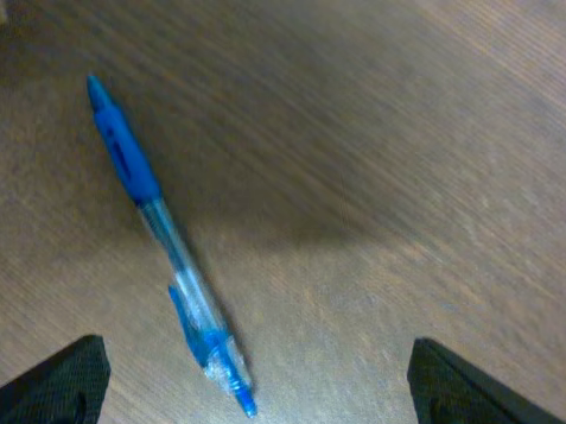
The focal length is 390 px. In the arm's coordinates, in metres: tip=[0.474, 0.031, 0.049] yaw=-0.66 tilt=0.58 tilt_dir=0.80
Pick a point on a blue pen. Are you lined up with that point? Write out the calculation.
Blue pen: pixel (209, 337)
Going straight down, the gripper lands at: (249, 322)
Gap right in the image ~ -0.015 m
Gap up in the image ~ -0.005 m
Image right, in the arm's axes = (cos(yaw), sin(yaw)) = (cos(-0.66), sin(-0.66)) = (0.790, -0.613)
Image up, in the arm's axes = (-sin(yaw), cos(yaw)) = (0.613, 0.790)
Move = gap right * image right + gap up * image up = -0.015 * (0.790, -0.613) + (-0.005) * (0.613, 0.790) = (-0.015, 0.005) m
Goal = tip + move = (0.474, 0.031) + (-0.015, 0.005) = (0.459, 0.036) m
Distance to move = sqrt((-0.015)**2 + 0.005**2) = 0.016 m
Lined up (within 0.02 m)? 0.016 < 0.02, so yes
